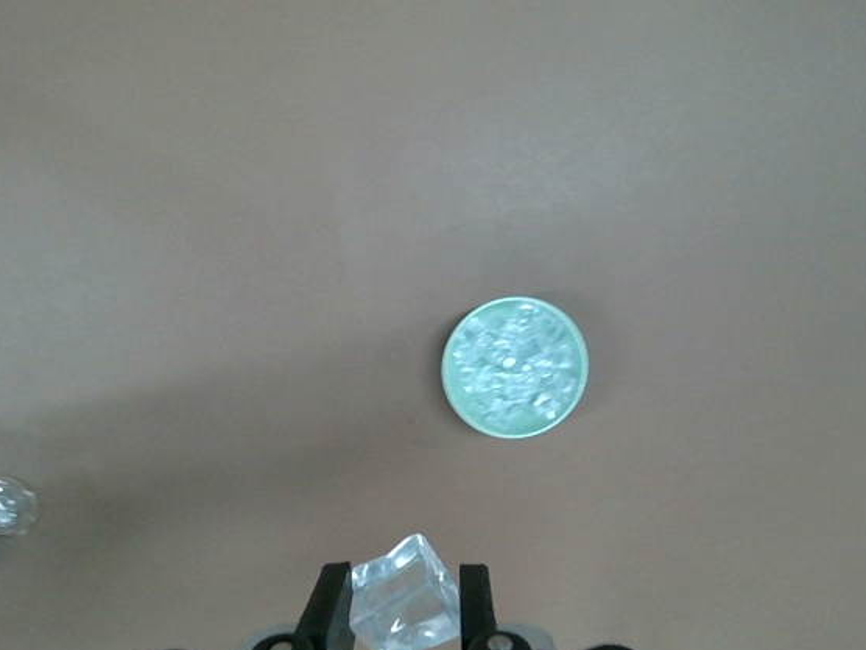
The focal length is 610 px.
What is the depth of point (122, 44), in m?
0.558
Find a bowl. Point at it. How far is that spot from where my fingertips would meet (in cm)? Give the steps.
Where the fingertips would meet: at (404, 596), depth ~ 16.4 cm
Bowl: at (452, 379), depth ~ 57.8 cm
Ahead = object depth - fingertip depth = 57.8 - 16.4 = 41.4 cm
Right of the fingertips ~ 1.9 cm
Down from the fingertips ~ -5.7 cm
Straight-line distance = sqrt(ahead**2 + right**2 + down**2) = sqrt(41.4**2 + 1.9**2 + (-5.7)**2) = 41.8 cm
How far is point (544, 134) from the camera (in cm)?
57.5
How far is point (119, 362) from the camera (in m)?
0.619
